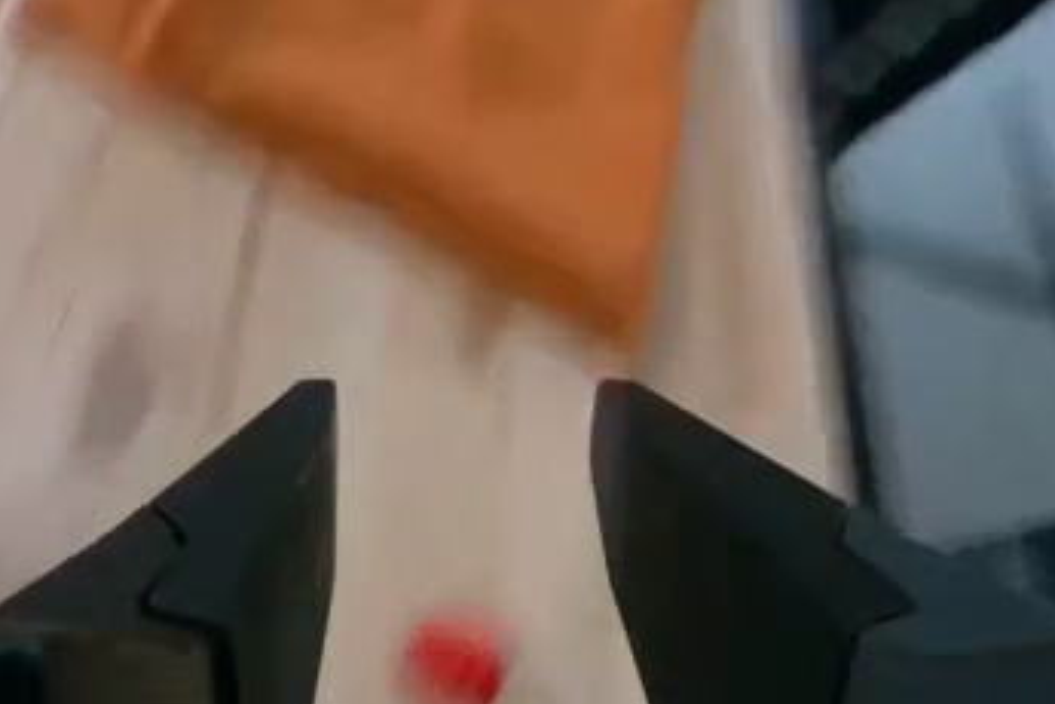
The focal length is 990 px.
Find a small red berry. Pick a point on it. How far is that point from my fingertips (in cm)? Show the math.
Where the fingertips would meet: pixel (483, 433), depth: about 11.0 cm
Small red berry: pixel (457, 668), depth: about 25.2 cm
Ahead = object depth - fingertip depth = 25.2 - 11.0 = 14.2 cm
Right of the fingertips: about 0.7 cm
Down from the fingertips: about 8.5 cm
Distance = sqrt(ahead^2 + right^2 + down^2) = sqrt(14.2^2 + 0.7^2 + 8.5^2) = 16.6 cm
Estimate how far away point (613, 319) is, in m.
0.329
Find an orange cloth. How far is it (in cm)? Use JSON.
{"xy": [420, 10], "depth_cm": 36.7}
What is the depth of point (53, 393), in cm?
25.6
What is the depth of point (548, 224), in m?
0.328
